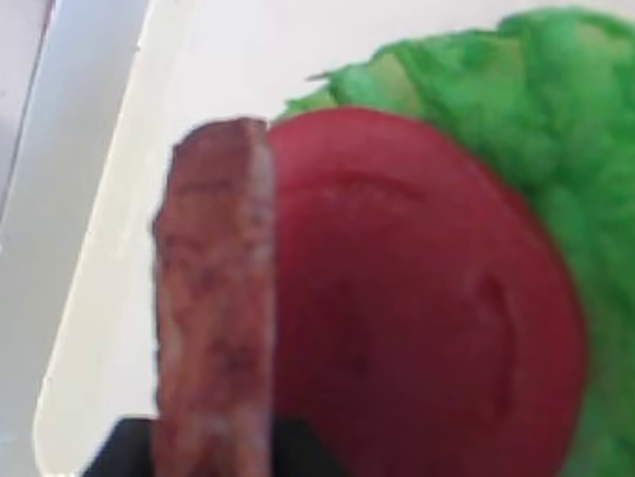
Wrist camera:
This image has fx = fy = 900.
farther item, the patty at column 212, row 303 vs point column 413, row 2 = Point column 413, row 2.
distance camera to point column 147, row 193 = 10 inches.
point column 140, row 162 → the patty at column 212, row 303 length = 6 inches.
